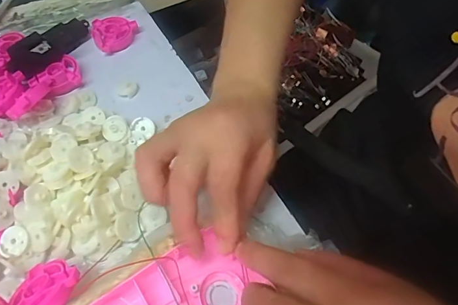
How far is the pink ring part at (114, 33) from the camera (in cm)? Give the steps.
Endpoints: (90, 31), (138, 31)
Real size ≈ 5.8 cm
Size in pixels = 138 - 90 = 48 px
Focal length ≈ 380 px
Depth = focal length * real size / size in pixels = 380 * 5.8 / 48 = 45.9 cm
